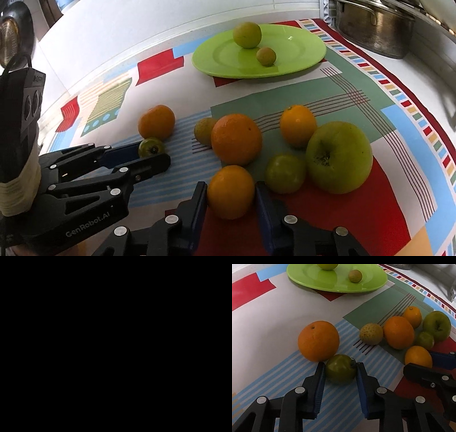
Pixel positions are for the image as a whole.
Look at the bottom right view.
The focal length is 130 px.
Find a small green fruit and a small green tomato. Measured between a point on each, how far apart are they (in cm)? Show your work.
Small green fruit: at (355, 275), depth ≈ 22.7 cm
Small green tomato: at (340, 368), depth ≈ 10.5 cm
Offset across the image ≈ 14.0 cm
Depth offset = 22.7 - 10.5 = 12.2 cm
Straight-line distance = sqrt(offset across the image^2 + depth offset^2) = sqrt(14.0^2 + 12.2^2) = 18.6 cm
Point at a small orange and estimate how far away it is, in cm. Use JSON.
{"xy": [418, 357], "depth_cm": 12.1}
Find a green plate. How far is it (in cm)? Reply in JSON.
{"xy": [304, 274], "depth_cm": 23.7}
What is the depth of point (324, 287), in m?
0.190
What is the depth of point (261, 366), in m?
0.120
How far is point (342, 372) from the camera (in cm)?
10.4
